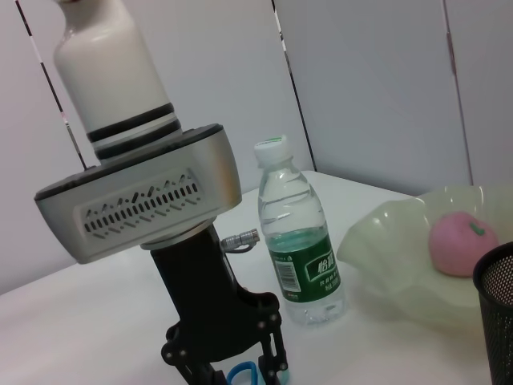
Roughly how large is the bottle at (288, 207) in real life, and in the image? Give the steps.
True span ≈ 17.8 cm
Edges: (269, 139), (321, 322)
Span in pixels = √((321 − 269)² + (322 − 139)²) = 190 px
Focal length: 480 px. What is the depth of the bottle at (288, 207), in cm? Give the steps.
Depth = focal length × true span ÷ span in pixels = 480 × 17.8 ÷ 190 = 45.0 cm
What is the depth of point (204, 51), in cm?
84.3
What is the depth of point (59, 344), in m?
0.569
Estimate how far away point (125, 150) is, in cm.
25.2
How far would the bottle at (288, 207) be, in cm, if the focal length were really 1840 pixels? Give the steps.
Depth = focal length × true span ÷ span in pixels = 1840 × 17.8 ÷ 190 = 172.4 cm
